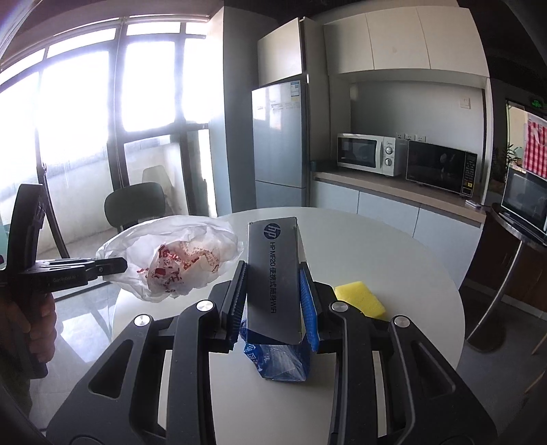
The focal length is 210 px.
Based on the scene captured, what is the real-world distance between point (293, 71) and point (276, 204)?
1.025m

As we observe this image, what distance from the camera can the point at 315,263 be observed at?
1.514 feet

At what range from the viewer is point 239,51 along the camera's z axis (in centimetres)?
142.5

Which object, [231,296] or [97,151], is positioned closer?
[231,296]

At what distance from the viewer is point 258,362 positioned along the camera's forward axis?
0.225m

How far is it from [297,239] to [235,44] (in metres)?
2.007

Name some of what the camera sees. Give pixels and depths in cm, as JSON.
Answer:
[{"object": "blue wrapper", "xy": [280, 363], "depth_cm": 20.9}, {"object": "hp box", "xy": [275, 277], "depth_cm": 11.3}]

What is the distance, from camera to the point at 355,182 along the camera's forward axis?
1192 millimetres

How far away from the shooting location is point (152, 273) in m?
0.180

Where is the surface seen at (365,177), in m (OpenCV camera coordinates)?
(0.578, -0.243, 1.209)

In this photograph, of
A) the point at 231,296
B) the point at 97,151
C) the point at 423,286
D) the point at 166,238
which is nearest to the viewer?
the point at 231,296

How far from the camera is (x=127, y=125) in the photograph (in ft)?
4.751

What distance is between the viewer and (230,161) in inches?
69.01

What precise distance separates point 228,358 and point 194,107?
2.152 meters

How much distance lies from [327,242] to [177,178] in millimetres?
2098

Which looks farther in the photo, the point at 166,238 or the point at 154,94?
the point at 154,94

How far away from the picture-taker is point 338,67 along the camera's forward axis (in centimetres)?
117.3

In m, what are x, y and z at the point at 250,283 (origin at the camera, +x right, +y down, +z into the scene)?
(-0.012, 0.037, 0.113)
